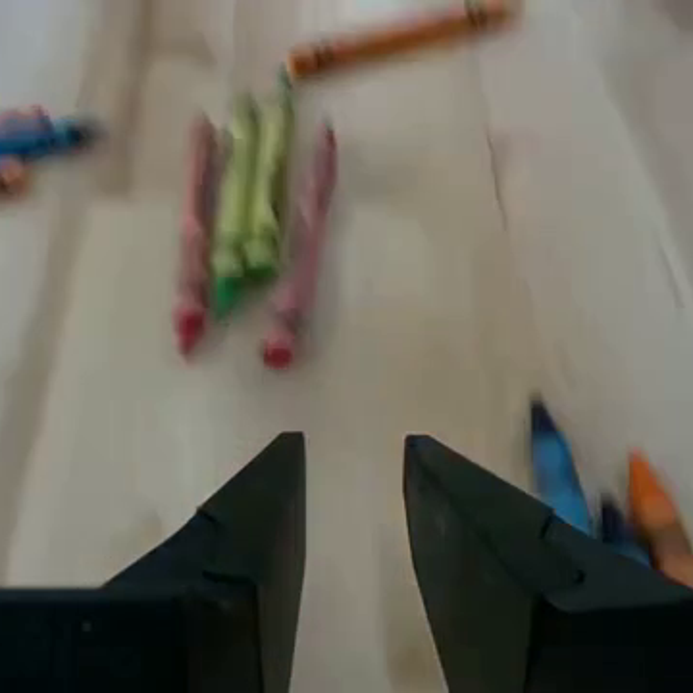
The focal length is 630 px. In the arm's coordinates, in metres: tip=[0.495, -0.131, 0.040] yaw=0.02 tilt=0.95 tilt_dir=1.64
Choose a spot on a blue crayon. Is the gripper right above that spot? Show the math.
Blue crayon: at (557, 484)
Spot straight below the gripper: (356, 533)
Gap right in the picture ≈ 0.045 m
Gap up in the picture ≈ 0.009 m
Picture right, in the arm's axes = (cos(yaw), sin(yaw)) = (cos(0.02), sin(0.02)) = (1.000, 0.020)
Picture up, in the arm's axes = (-sin(yaw), cos(yaw)) = (-0.020, 1.000)
Move = gap right × picture right + gap up × picture up = 0.045 × (1.000, 0.020) + 0.009 × (-0.020, 1.000) = (0.045, 0.010) m
Target = tip + move = (0.495, -0.131) + (0.045, 0.010) = (0.540, -0.121) m
Distance to move = √(0.045² + 0.010²) = 0.046 m
Lined up (within 0.02 m)? 0.046 ≥ 0.02, so no
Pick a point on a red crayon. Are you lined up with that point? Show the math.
Red crayon: at (297, 287)
Spot straight below the gripper: (356, 533)
Gap right in the picture ≈ -0.014 m
Gap up in the picture ≈ 0.066 m
Picture right, in the arm's axes = (cos(yaw), sin(yaw)) = (cos(0.02), sin(0.02)) = (1.000, 0.020)
Picture up, in the arm's axes = (-sin(yaw), cos(yaw)) = (-0.020, 1.000)
Move = gap right × picture right + gap up × picture up = -0.014 × (1.000, 0.020) + 0.066 × (-0.020, 1.000) = (-0.015, 0.066) m
Target = tip + move = (0.495, -0.131) + (-0.015, 0.066) = (0.480, -0.065) m
Distance to move = √((-0.015)² + 0.066²) = 0.068 m
Lined up (within 0.02 m)? 0.068 ≥ 0.02, so no
